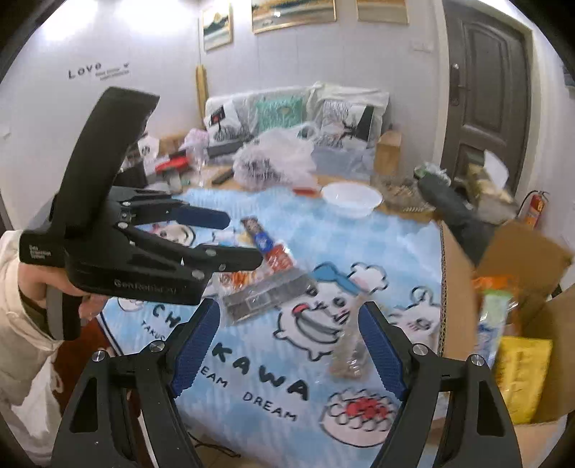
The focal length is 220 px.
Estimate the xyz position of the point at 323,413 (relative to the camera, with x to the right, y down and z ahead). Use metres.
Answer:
(0.038, 0.170, 0.176)

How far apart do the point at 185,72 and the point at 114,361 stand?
8.471ft

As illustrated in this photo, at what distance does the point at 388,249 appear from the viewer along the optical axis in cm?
37.9

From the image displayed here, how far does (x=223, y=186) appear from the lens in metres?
0.652

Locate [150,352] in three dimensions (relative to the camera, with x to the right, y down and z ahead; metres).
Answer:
(-0.053, 0.041, 0.067)

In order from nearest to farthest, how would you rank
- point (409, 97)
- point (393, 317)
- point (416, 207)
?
point (393, 317) → point (416, 207) → point (409, 97)

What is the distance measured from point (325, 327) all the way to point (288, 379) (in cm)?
8.3

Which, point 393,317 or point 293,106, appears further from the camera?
point 293,106

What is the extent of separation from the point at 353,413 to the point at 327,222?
1.184 feet

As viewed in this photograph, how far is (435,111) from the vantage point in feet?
3.722

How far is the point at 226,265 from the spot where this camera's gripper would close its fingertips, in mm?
60

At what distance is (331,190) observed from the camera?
0.520 metres

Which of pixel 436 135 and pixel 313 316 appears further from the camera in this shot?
pixel 436 135

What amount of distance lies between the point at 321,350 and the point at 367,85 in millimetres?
1776

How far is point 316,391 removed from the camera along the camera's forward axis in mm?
197

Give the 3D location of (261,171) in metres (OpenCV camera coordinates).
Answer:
(-0.063, -0.189, 0.538)

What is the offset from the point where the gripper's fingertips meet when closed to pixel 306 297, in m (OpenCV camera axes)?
(0.026, 0.036, 0.177)

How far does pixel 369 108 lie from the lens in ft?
4.087

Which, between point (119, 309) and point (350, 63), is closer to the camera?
point (119, 309)

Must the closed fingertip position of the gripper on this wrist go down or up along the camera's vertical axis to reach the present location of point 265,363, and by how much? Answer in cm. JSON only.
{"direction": "down", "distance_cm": 9.7}

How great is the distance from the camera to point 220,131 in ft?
5.890

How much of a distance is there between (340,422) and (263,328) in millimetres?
150

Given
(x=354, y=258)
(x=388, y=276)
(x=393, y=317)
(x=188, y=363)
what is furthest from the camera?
(x=354, y=258)

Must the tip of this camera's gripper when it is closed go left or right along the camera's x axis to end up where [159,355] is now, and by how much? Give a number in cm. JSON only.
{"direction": "left", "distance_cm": 4.9}

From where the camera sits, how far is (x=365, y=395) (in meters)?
0.187

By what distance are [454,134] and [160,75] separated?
2.695 m

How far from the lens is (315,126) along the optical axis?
48.1 centimetres
